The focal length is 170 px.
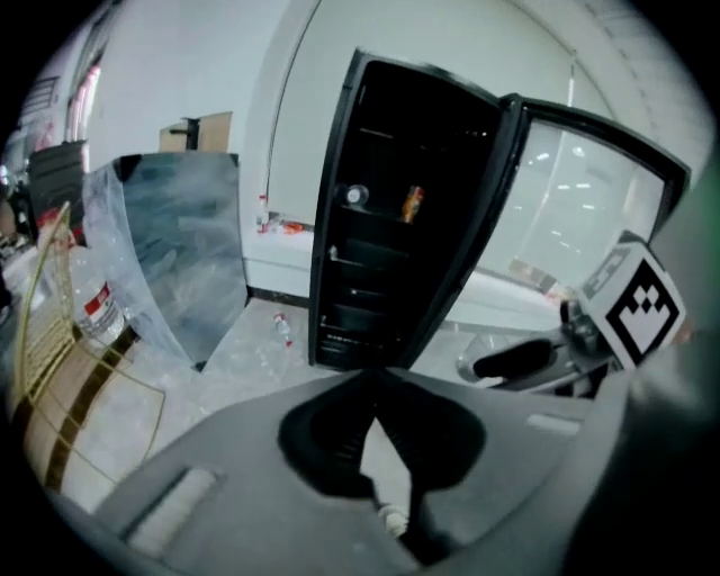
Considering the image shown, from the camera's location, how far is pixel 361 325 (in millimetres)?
691

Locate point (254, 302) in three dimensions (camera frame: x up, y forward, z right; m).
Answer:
(-0.102, 0.883, -0.653)

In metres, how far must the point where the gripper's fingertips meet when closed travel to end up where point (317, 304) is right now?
0.42

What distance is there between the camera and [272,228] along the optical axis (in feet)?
2.77

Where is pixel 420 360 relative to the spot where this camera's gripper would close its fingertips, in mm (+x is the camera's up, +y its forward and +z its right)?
(-332, 691, 259)

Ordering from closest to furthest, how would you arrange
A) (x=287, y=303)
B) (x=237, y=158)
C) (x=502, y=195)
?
(x=502, y=195) → (x=237, y=158) → (x=287, y=303)

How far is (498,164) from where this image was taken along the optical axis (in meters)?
0.26

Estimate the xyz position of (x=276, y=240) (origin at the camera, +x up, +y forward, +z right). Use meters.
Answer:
(0.224, 0.787, -0.460)

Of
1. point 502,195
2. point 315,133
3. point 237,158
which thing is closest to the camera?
point 502,195

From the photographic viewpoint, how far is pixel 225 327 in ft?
2.16

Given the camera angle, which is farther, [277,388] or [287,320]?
[287,320]

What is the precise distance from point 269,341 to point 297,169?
0.86 meters

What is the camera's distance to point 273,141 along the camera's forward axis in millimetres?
659

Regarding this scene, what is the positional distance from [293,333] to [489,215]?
0.87m

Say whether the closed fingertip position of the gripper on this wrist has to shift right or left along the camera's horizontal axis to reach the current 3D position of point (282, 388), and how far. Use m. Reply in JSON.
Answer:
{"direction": "left", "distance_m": 0.330}

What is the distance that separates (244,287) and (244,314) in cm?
14.5

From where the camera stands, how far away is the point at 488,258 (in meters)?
0.93

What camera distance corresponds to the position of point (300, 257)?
2.568 ft

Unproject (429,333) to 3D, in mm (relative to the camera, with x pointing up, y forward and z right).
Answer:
(-142, 468, 179)

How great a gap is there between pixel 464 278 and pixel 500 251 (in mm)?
817

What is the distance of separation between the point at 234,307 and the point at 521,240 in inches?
67.28

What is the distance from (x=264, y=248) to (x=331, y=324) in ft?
1.64

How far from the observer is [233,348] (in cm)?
62.3

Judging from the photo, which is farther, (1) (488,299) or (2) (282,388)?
(1) (488,299)

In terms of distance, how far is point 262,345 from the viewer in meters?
0.68

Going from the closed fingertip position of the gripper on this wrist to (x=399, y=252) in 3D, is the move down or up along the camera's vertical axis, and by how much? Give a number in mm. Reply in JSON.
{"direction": "up", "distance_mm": 185}

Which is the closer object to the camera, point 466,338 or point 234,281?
point 234,281
